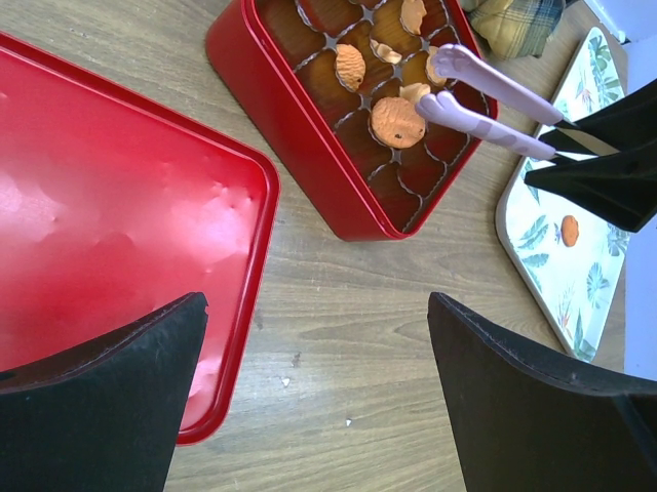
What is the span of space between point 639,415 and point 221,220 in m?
0.240

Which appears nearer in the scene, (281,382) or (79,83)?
(79,83)

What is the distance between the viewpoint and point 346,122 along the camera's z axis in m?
0.275

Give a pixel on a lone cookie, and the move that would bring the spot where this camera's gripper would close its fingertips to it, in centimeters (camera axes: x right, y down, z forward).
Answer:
(570, 230), offset (33.2, -4.7, 39.3)

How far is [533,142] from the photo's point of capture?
257mm

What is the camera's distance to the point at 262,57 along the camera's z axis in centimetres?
22.2

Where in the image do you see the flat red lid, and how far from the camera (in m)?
[113, 215], 0.220 m

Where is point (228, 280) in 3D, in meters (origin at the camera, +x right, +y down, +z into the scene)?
(-0.066, 0.019, 0.260)

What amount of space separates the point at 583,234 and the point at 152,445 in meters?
0.634

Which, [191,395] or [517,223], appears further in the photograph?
[517,223]

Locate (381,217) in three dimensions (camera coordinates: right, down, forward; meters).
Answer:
(0.033, -0.022, 0.266)

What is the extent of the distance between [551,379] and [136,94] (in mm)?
236

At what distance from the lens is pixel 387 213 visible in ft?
1.016

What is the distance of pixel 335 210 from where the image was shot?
0.943 ft

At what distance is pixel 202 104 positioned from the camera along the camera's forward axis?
252 mm

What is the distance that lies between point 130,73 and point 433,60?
0.590ft

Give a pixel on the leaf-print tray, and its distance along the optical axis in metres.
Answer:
(590, 92), 0.616 metres

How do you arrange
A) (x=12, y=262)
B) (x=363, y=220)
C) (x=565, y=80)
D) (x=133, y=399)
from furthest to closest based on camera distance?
(x=565, y=80) → (x=363, y=220) → (x=12, y=262) → (x=133, y=399)

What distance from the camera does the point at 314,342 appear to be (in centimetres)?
29.9

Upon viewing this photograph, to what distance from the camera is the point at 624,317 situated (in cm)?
69.0
